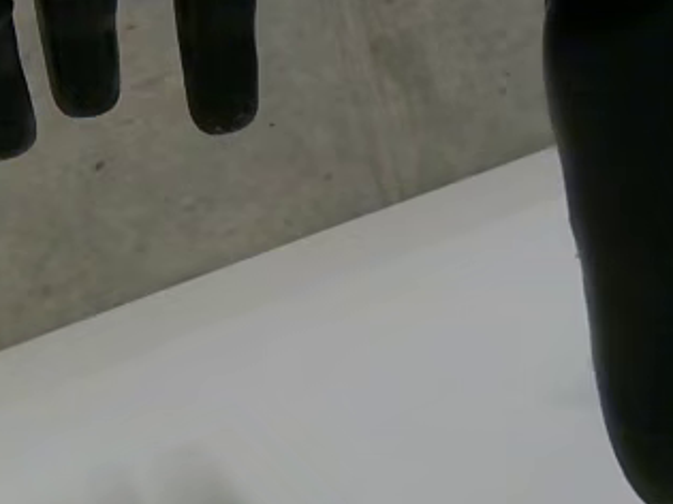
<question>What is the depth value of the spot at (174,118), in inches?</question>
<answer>approximately 24.0 inches</answer>
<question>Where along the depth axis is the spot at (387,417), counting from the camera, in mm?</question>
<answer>approximately 308 millimetres</answer>
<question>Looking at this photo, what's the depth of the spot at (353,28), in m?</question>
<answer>approximately 0.651 metres</answer>
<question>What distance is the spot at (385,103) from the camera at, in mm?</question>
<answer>approximately 667 millimetres</answer>
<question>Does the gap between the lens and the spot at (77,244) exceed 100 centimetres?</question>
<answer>no</answer>
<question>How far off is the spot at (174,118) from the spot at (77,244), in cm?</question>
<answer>approximately 11.4 centimetres</answer>
